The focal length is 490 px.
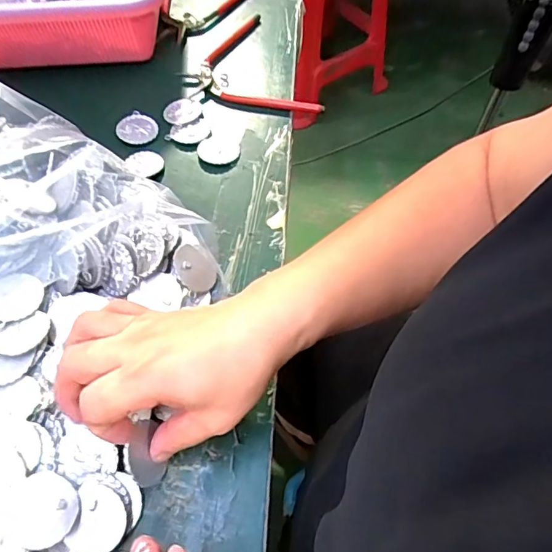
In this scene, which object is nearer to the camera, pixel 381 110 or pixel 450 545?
pixel 450 545

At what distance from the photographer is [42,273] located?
0.340 m

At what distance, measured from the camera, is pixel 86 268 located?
33.0cm

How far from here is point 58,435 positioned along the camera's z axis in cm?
29.0

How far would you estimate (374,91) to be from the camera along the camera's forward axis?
161.3cm

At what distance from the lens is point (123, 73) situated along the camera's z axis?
19.95 inches

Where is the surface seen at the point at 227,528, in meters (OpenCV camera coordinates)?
(-0.029, 0.148, 0.282)

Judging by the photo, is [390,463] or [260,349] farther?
[260,349]

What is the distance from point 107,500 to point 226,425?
8.6cm

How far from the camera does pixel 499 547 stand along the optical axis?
14.7 centimetres

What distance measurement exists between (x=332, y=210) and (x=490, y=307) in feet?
3.926

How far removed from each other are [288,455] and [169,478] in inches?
29.16

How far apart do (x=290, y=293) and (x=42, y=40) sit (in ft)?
1.254

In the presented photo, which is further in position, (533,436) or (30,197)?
(30,197)

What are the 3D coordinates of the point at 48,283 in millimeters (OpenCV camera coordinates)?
(-160, 5, 337)

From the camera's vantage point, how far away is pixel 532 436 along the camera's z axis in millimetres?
156

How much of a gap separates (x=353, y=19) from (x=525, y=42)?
39.43 inches

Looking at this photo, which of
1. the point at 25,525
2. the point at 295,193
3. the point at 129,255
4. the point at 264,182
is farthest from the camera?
the point at 295,193

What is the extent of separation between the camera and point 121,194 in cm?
37.0

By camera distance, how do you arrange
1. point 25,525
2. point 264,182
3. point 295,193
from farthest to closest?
point 295,193
point 264,182
point 25,525

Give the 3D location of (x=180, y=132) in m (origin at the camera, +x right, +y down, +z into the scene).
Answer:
(-0.090, -0.134, 0.455)

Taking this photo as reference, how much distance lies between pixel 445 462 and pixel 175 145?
363 millimetres

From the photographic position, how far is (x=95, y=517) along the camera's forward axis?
0.891ft
